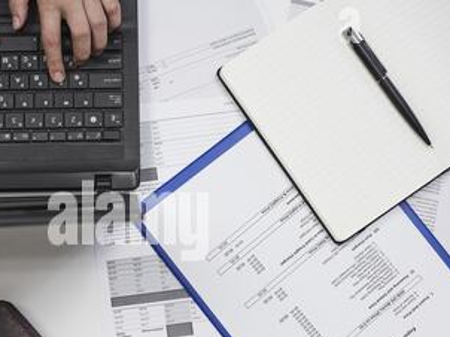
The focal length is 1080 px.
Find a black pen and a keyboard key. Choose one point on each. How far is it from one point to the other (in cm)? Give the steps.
Black pen: pixel (385, 81), depth ≈ 107.4 cm
Keyboard key: pixel (5, 43), depth ≈ 102.8 cm
Difference in the image plane ≈ 37.4 cm
Depth difference = 107.4 - 102.8 = 4.6 cm
Distance = √(difference in the image plane² + depth difference²) = √(37.4² + 4.6²) = 37.7 cm
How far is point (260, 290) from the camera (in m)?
1.080
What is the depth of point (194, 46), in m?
1.103
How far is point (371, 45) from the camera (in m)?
1.088
